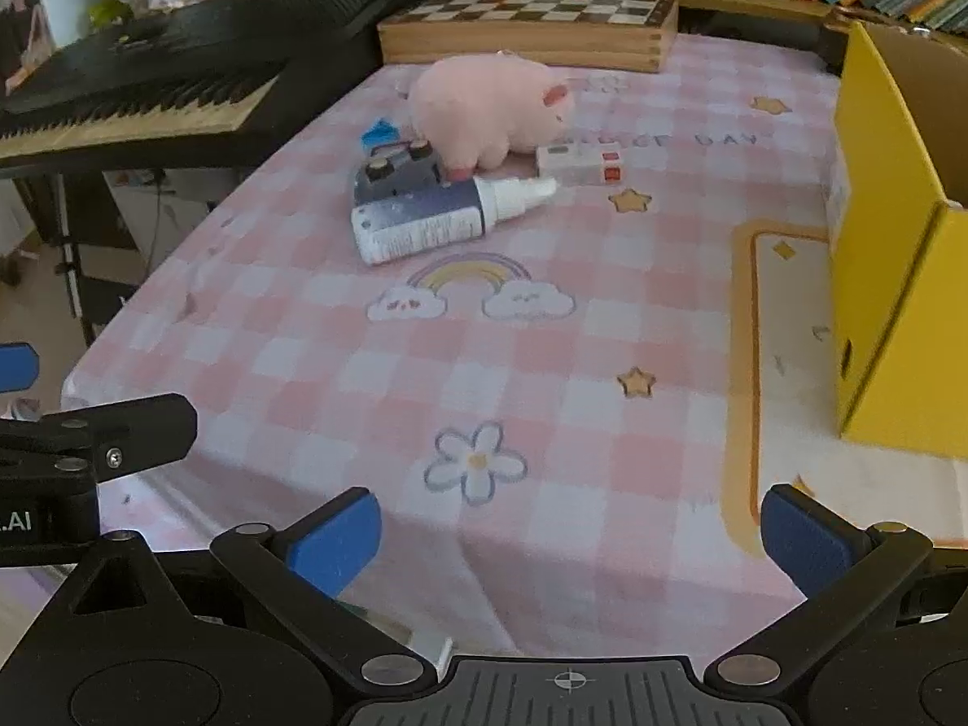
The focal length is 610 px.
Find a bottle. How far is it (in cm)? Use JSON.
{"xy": [428, 218], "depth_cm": 30.9}
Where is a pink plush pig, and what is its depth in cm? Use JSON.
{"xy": [478, 108], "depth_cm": 35.0}
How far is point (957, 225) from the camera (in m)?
0.15
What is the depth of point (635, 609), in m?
0.22
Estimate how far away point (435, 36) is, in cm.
52.5
